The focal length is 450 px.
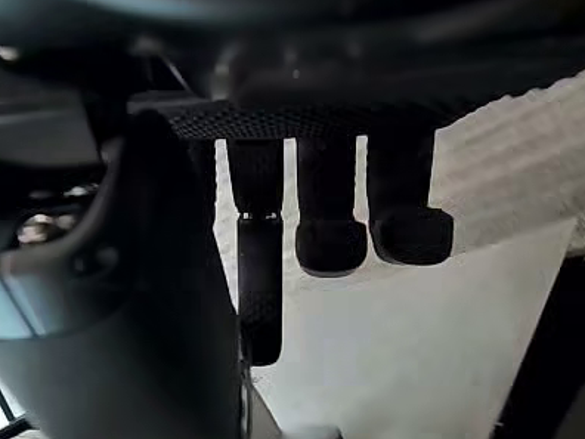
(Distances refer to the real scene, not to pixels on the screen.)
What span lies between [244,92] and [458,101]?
33 mm

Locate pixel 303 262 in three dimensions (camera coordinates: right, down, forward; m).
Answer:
(0.003, 0.013, 0.138)

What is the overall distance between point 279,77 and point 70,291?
0.107 feet

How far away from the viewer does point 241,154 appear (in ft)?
0.437

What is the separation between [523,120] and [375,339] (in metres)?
0.452

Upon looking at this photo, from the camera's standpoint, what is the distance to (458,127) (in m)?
0.627

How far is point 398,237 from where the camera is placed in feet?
0.419

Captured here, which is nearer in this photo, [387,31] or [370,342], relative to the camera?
[387,31]

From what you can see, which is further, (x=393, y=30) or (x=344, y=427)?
(x=344, y=427)

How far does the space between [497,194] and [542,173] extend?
0.059m

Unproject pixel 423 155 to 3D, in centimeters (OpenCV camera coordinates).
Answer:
(3.6, -1.7, 13.0)

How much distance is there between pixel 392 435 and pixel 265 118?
0.153 metres

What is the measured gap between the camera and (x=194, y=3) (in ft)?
0.149

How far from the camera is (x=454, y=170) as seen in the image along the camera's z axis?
645mm

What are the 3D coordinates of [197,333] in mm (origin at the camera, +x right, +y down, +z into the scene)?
(-13, 15, 60)

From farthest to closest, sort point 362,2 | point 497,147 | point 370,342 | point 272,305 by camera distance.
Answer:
point 497,147 → point 370,342 → point 272,305 → point 362,2

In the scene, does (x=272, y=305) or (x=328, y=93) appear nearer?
(x=328, y=93)

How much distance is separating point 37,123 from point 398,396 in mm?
187

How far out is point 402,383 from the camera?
20.2 centimetres

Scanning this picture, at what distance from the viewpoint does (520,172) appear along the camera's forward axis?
0.592m

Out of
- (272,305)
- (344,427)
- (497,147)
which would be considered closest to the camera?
(272,305)

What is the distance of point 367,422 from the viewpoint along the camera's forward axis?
19.2 centimetres

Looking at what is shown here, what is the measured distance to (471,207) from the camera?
25.30 inches
